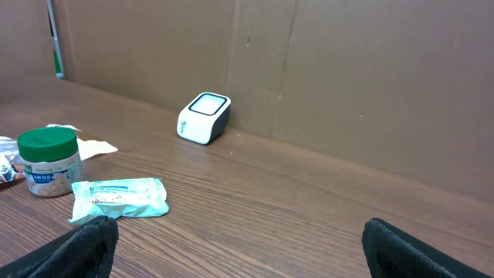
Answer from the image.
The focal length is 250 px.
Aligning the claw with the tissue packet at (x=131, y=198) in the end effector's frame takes 15.8 centimetres left and 14.8 centimetres down.
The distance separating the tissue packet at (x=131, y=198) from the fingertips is 29.9 centimetres.
